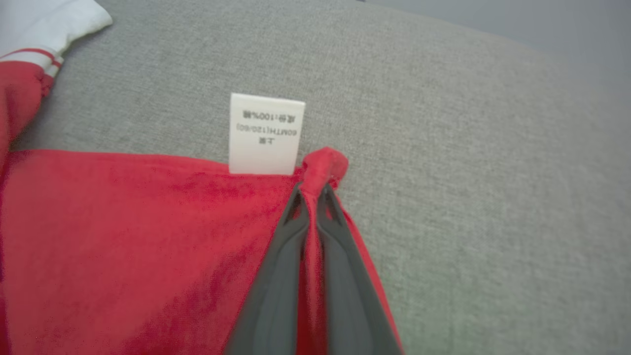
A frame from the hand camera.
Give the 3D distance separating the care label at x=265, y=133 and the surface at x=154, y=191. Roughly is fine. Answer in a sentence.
It's about 5 centimeters.

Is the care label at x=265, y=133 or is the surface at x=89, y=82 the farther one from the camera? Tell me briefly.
Looks like the surface at x=89, y=82.

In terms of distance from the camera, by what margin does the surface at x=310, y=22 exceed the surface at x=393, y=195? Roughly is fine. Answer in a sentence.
I'd say 6 centimeters.

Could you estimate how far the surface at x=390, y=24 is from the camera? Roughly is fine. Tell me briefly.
17 centimeters.

